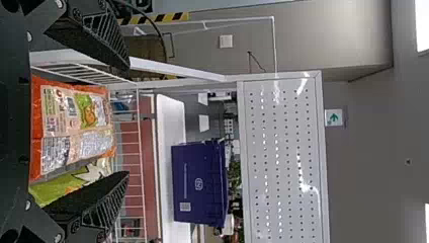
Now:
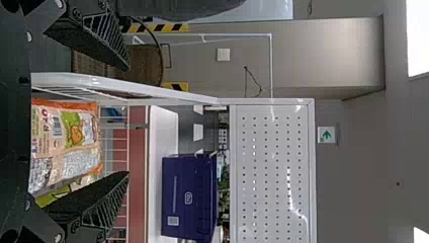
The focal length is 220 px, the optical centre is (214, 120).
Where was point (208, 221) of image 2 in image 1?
[220, 205]
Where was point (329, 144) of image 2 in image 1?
[336, 127]
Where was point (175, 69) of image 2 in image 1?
[178, 58]
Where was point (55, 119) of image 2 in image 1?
[69, 100]
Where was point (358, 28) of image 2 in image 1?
[364, 5]
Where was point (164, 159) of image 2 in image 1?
[173, 147]
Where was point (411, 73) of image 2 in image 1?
[420, 48]
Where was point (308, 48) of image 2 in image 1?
[311, 29]
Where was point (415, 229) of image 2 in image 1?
[426, 205]
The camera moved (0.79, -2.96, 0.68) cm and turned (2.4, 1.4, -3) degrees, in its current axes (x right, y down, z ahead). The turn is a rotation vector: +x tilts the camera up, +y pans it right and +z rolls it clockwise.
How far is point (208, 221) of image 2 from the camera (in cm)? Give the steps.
Same point in image 1: (220, 205)
Lens distortion: small
Without the rotation = (220, 205) rotated by (-2.4, -1.4, 3) degrees = (210, 216)
Shift in y = 216 - 221 = -5 px, too small to triangulate
Estimated depth ≈ 132.6 cm
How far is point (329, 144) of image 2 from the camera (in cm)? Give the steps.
Same point in image 1: (336, 127)
Lens distortion: small
Without the rotation = (336, 127) rotated by (-2.4, -1.4, 3) degrees = (329, 142)
Shift in y = 142 - 144 = -2 px, too small to triangulate
Estimated depth ≈ 302.8 cm
